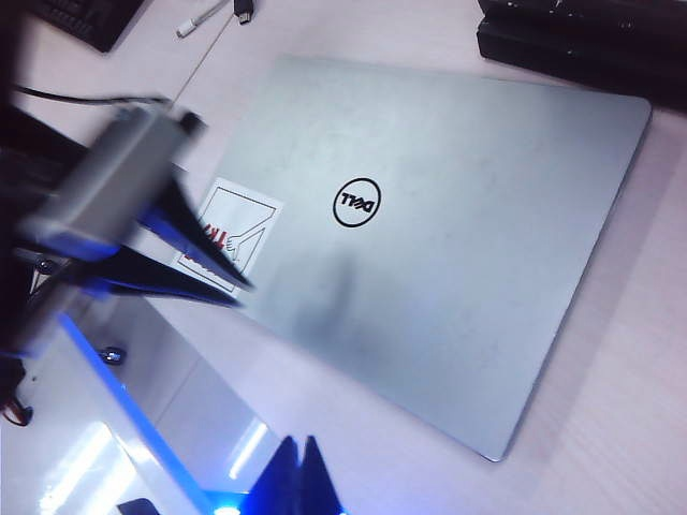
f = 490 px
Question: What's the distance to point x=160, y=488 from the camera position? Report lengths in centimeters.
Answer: ~39.8 centimeters.

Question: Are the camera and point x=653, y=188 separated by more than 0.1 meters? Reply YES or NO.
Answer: YES.

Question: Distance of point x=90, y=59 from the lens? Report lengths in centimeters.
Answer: ~68.3 centimeters.

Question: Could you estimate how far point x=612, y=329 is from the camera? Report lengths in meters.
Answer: ~0.278 meters.

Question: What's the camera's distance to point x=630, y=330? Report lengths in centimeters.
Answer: ~27.4 centimeters.

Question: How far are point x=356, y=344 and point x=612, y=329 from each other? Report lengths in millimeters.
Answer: ~156 millimeters.

